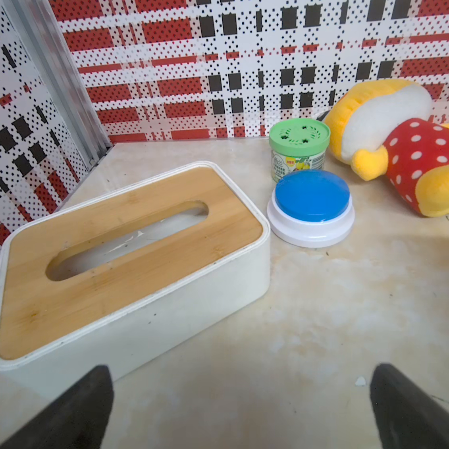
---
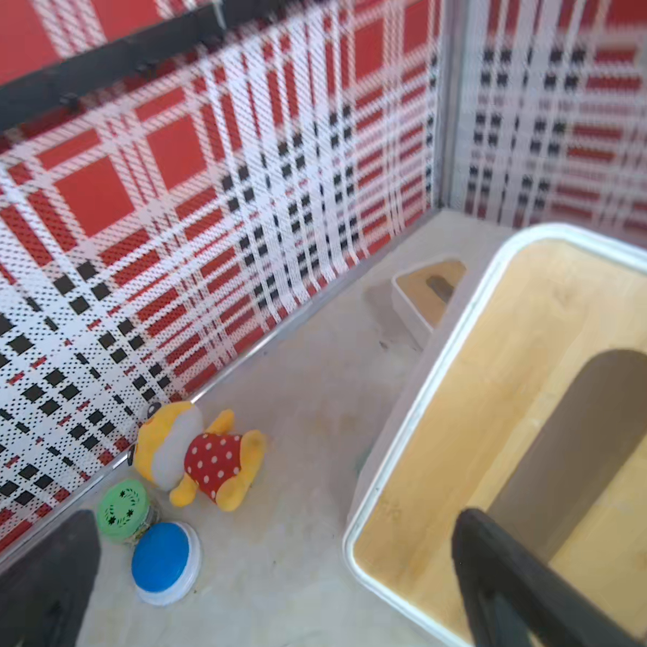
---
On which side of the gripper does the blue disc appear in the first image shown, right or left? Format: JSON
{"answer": "right"}

